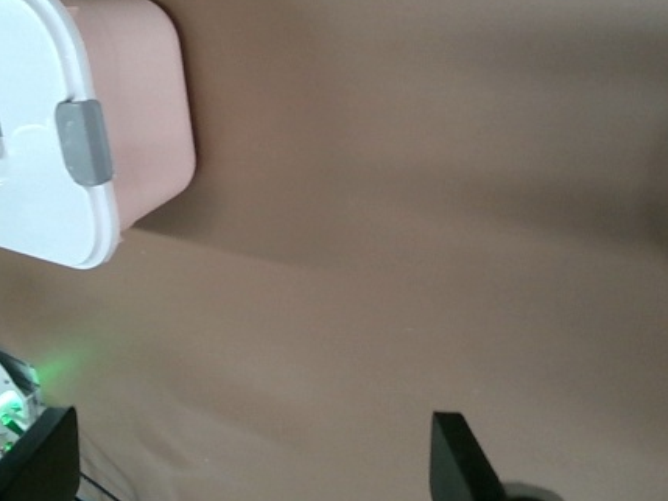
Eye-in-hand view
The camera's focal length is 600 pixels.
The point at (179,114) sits 551 mm from the camera.
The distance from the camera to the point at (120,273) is 737 mm.
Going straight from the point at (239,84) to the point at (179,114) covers 66 mm.
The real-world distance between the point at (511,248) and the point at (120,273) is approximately 481 mm.
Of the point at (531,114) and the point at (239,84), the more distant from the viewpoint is the point at (239,84).
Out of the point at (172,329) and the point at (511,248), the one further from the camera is the point at (172,329).
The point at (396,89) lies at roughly 462 mm from the camera.
